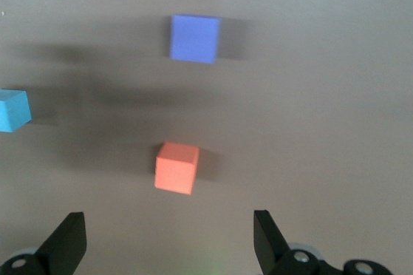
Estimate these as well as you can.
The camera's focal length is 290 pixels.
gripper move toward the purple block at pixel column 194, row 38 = 2.1 centimeters right, 13.2 centimeters up, 24.0 centimeters forward.
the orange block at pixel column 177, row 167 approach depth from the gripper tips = 30.5 centimeters.
